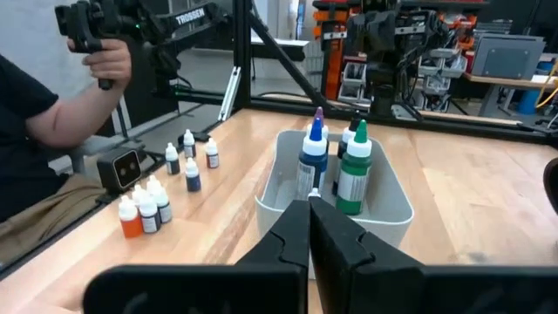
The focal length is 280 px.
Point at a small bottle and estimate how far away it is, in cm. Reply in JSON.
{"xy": [212, 153], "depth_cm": 44.9}
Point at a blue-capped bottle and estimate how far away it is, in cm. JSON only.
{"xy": [312, 157], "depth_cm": 33.1}
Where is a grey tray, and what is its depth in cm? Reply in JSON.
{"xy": [390, 212], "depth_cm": 29.0}
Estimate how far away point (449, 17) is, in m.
1.808
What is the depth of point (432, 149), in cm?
56.5
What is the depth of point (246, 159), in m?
0.493
